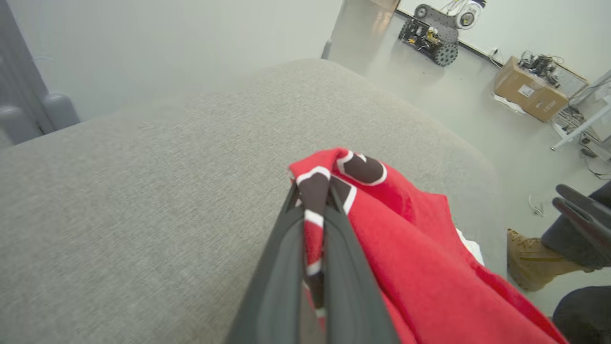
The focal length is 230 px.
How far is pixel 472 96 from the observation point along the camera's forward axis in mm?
1899

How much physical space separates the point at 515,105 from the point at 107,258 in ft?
9.12

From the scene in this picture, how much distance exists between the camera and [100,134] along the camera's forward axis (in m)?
0.23

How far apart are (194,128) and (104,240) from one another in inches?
5.58

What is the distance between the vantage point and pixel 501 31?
257.9 cm

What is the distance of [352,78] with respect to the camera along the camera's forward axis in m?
0.51

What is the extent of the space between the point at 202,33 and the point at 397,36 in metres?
2.54

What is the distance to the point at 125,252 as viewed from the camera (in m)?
0.16

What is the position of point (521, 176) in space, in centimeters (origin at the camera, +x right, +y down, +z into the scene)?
(121.8, 6.6, 127.0)

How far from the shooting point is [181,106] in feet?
0.96

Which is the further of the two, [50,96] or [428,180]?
[50,96]

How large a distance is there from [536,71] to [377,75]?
1631mm

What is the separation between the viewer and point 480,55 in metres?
2.82

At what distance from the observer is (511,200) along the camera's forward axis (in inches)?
42.72

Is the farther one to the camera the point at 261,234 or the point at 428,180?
the point at 428,180

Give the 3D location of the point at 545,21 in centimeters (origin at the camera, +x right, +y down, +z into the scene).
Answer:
(257.1, -152.4, 231.0)

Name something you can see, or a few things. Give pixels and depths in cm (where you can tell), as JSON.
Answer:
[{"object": "garment", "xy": [410, 248]}, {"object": "cardboard box", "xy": [529, 88], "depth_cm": 190.9}]

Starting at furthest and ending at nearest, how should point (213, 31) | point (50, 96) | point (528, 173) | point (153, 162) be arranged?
point (528, 173) > point (213, 31) > point (50, 96) > point (153, 162)
